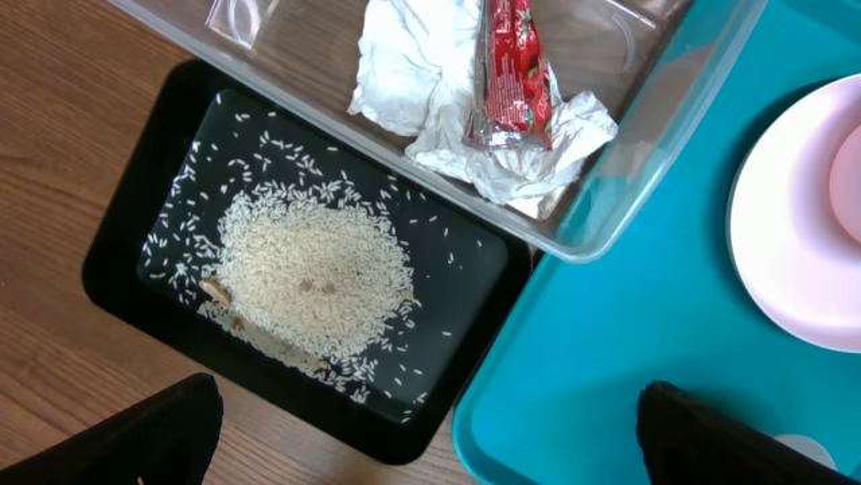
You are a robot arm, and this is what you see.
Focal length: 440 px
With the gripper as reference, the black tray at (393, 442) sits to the left.
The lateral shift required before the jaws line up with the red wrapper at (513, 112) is 5 centimetres to the right.
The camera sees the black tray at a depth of 33 centimetres.
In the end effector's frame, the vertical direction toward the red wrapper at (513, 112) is up.
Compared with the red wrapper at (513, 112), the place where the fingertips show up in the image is lower.
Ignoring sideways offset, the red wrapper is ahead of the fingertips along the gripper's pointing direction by 19 centimetres.
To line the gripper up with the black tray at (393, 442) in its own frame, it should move 3 centimetres to the left and 21 centimetres down.
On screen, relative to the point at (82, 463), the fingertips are higher.
